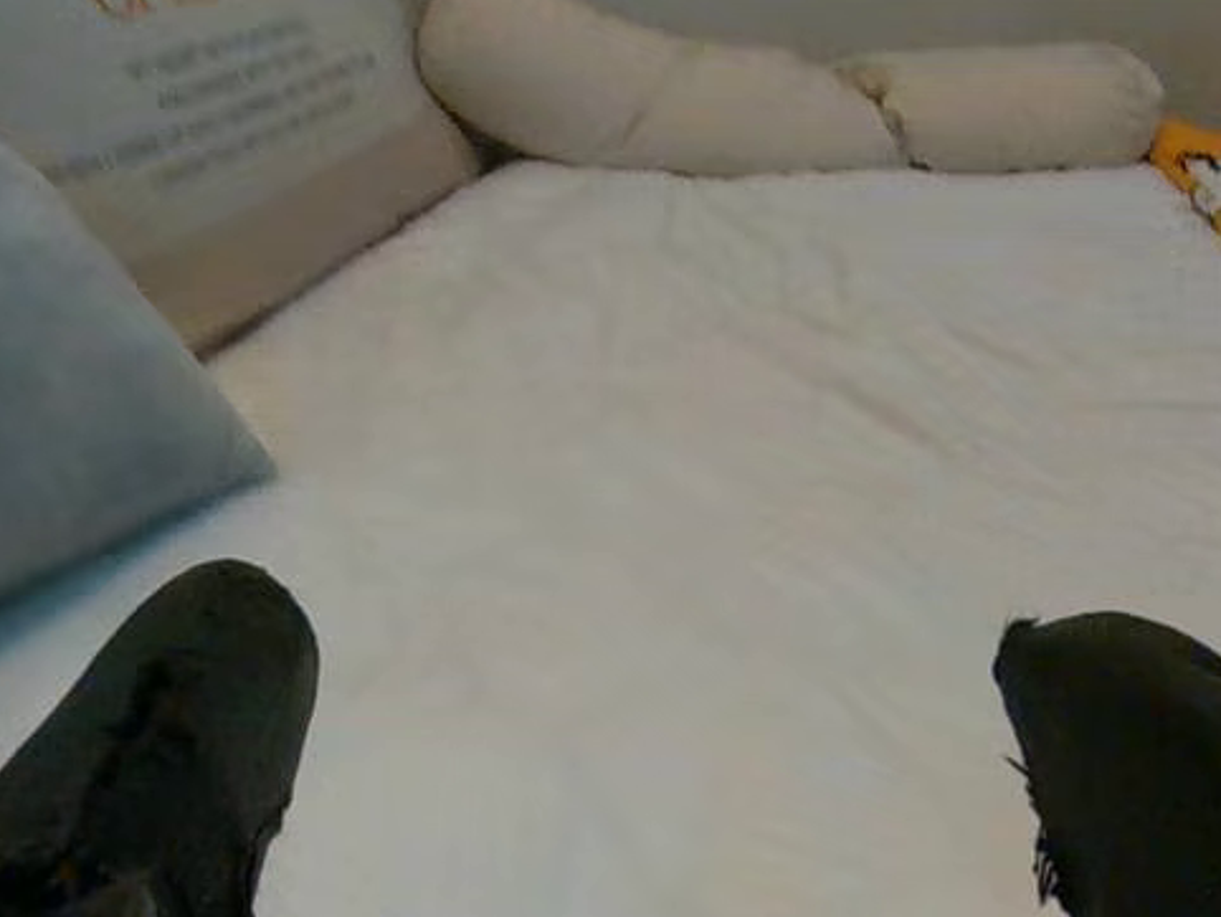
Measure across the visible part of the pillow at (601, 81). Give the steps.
Real span ≈ 44.4 cm
Opposite edges: (427, 16), (835, 169)
Span in pixels = √((835 − 427)² + (169 − 16)²) = 436 px
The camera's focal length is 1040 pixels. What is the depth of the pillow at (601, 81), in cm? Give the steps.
Distance = focal length × real span ÷ span in pixels = 1040 × 44.4 ÷ 436 = 105.9 cm
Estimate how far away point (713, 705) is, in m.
0.39
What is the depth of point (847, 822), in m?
0.34
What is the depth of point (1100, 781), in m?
0.09
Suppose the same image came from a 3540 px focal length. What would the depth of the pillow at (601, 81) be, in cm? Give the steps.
Distance = focal length × real span ÷ span in pixels = 3540 × 44.4 ÷ 436 = 360.5 cm
